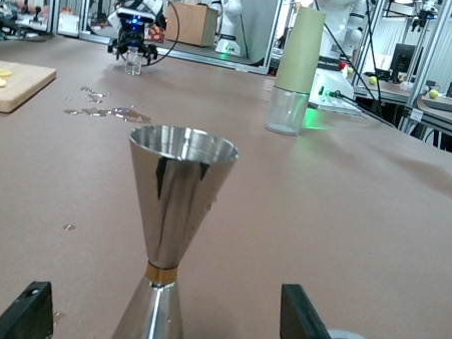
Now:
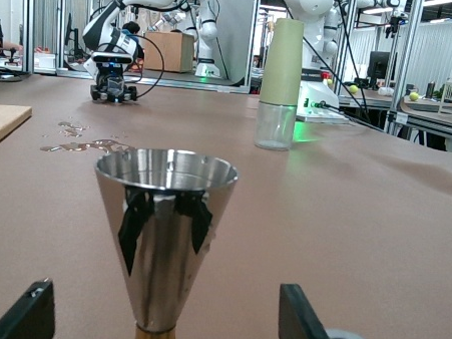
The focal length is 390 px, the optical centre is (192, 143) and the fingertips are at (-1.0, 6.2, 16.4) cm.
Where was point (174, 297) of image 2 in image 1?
[179, 242]
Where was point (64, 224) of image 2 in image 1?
[85, 181]
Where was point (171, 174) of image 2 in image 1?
[187, 148]
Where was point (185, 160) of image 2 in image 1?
[199, 138]
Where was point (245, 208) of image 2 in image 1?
[248, 184]
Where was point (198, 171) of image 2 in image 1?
[208, 147]
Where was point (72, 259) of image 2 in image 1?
[91, 211]
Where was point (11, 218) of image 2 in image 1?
[39, 171]
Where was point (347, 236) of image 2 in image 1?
[338, 220]
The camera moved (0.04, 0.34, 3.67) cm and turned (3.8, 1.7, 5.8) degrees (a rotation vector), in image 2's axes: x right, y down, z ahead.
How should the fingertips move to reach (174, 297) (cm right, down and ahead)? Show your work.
In image 1: (179, 242)
Lens distortion: small
With the camera's turn undone = (179, 242) rotated by (-3.8, -1.7, -5.8) degrees = (179, 272)
Parallax in y = 272 - 297 = -25 px
Pixels from centre = 272 - 143 = 129 px
Depth = (focal length · move down - pixels from centre · move ahead) / parallax = (390 · 0.34 - 129 · 3.67) / (-25) = (132.6 - 473.43) / (-25) = -340.83 / (-25) = 13.6 cm
Right of the camera = (x - centre x) · depth / focal length = (174 - 192) · 13.6 / 390 = -0.6 cm
Down from the camera = (y - centre y) · depth / focal length = (297 - 143) · 13.6 / 390 = 5.4 cm
Offset = (right, down, depth) - fingertips = (-0.6, 5.4, 13.6) - (-1.0, 6.2, 16.4) = (0.4, -0.8, -2.8) cm
Would closing now pinch that exact spot? maybe
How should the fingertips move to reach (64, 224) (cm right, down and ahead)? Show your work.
In image 1: (85, 181)
Lens distortion: small
With the camera's turn undone = (85, 181) rotated by (-3.8, -1.7, -5.8) degrees = (77, 219)
Parallax in x = 77 - 64 = 13 px
Pixels from centre = 77 - 192 = -115 px
Depth = (focal length · move right - pixels from centre · move ahead) / parallax = (390 · 0.04 - (-115) · 3.67) / 13 = (15.6 - (-422.05)) / 13 = 437.65 / 13 = 33.7 cm
Right of the camera = (x - centre x) · depth / focal length = (64 - 192) · 33.7 / 390 = -11.1 cm
Down from the camera = (y - centre y) · depth / focal length = (224 - 143) · 33.7 / 390 = 7.0 cm
Offset = (right, down, depth) - fingertips = (-11.1, 7.0, 33.7) - (-1.0, 6.2, 16.4) = (-10.1, 0.8, 17.3) cm
Would closing now pinch that exact spot? no
